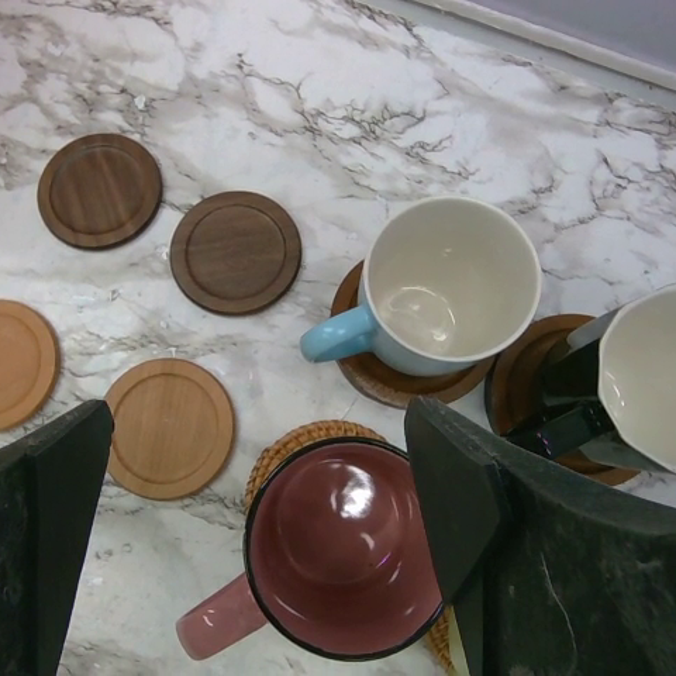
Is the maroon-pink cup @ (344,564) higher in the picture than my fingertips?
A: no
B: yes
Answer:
A
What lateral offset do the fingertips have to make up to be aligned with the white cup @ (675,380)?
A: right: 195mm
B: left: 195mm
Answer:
A
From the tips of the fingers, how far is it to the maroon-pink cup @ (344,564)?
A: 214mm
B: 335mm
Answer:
A
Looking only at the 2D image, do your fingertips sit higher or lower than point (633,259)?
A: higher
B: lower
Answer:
B
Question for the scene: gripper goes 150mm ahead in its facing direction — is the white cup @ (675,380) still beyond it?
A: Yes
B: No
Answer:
B
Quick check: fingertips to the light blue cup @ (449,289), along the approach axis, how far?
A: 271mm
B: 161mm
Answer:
B
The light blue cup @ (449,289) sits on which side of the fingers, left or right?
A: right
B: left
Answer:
A
